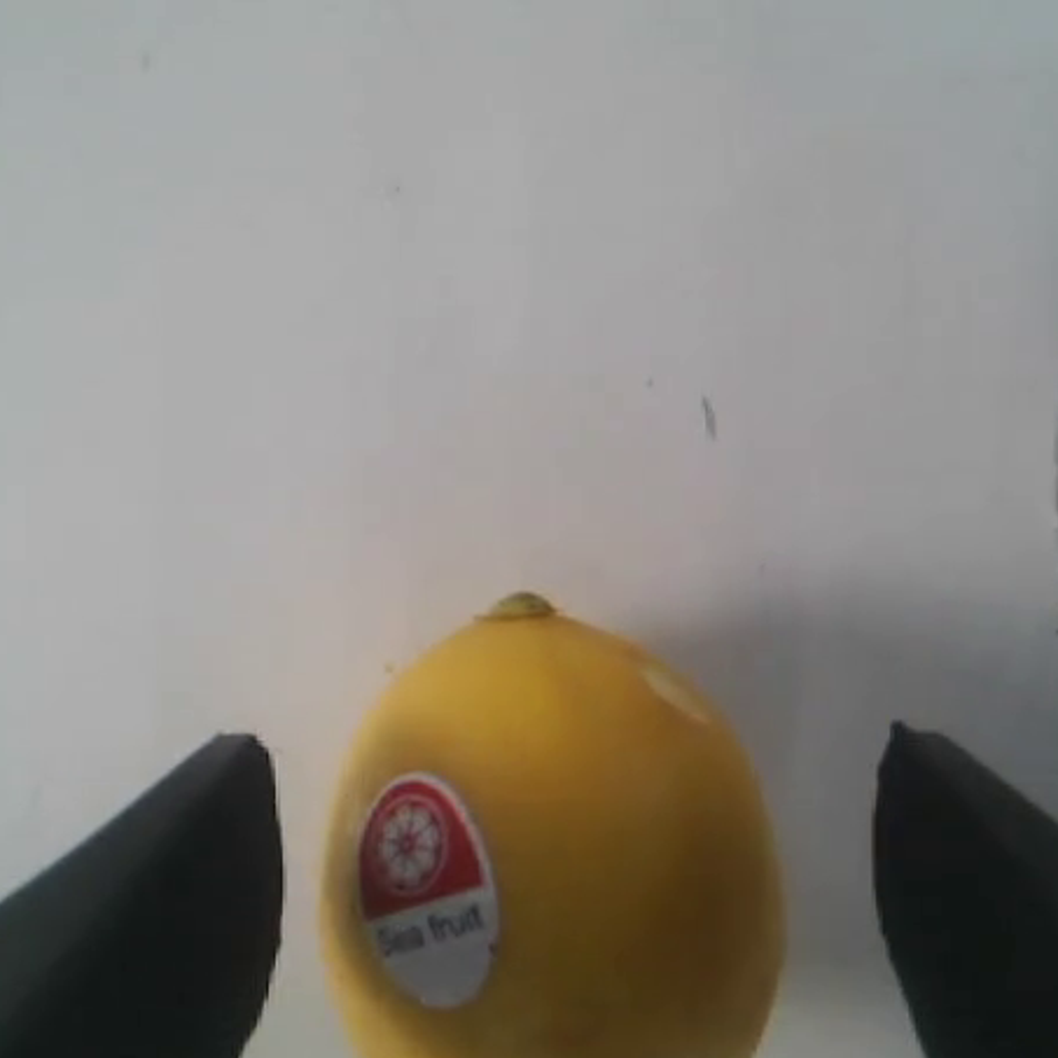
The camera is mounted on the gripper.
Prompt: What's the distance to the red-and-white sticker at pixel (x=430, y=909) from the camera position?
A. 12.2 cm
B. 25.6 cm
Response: A

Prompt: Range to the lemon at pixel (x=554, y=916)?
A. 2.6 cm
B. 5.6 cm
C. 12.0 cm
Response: C

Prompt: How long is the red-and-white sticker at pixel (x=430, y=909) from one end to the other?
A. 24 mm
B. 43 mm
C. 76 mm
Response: A

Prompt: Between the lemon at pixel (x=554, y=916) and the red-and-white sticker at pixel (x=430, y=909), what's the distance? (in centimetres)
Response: 1.3 cm.

